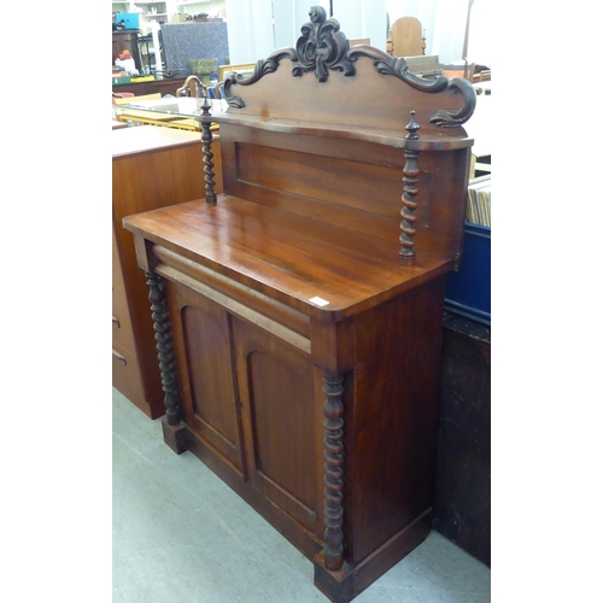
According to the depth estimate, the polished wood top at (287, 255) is 2.74 m from the camera.
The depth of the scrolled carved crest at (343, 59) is 2.75 m.
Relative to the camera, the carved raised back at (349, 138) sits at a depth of 2.67 m.
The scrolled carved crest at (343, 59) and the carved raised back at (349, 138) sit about 0.28 m from each other.
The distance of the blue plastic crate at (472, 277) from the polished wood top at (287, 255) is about 0.59 m.
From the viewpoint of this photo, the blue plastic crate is 2.72 m away.
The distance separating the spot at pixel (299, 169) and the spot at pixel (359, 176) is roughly 0.30 m.
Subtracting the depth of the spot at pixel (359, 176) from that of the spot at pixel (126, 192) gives 0.64 m.
